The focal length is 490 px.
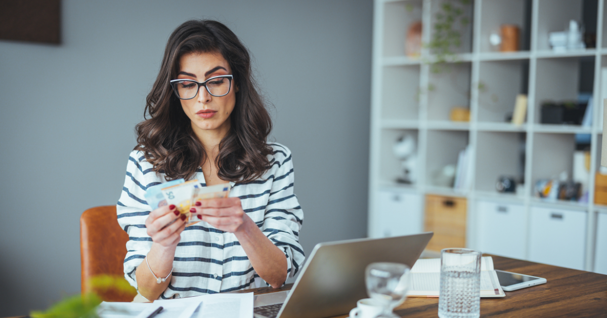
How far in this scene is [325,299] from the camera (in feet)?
3.13

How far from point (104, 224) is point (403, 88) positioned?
2608 millimetres

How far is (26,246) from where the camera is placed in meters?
2.29

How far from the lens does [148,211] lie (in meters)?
1.40

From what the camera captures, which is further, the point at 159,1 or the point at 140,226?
the point at 159,1

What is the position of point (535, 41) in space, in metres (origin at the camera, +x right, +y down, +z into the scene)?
(1.35, -0.68, 2.86)

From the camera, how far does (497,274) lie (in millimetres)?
1339

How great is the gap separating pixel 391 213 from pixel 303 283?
107 inches

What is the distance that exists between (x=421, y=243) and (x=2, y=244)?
80.3 inches

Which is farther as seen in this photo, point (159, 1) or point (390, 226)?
point (390, 226)

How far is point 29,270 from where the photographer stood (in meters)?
2.30

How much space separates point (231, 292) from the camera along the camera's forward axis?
3.80 ft

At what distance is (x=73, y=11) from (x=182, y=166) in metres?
1.37

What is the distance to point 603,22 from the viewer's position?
103 inches

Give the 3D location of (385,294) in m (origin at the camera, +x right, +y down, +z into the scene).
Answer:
(0.13, 0.21, 0.78)

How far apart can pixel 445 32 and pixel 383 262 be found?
8.89 feet

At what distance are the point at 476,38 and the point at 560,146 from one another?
85 cm

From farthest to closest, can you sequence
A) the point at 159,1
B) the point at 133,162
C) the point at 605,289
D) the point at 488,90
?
the point at 488,90, the point at 159,1, the point at 133,162, the point at 605,289

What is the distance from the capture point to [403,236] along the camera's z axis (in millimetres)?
949

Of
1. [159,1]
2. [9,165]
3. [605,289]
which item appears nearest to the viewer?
[605,289]

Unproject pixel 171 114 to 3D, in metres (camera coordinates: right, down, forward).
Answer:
(-0.42, -0.14, 1.55)

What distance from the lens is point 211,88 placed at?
4.81ft

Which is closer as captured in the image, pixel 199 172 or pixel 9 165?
pixel 199 172
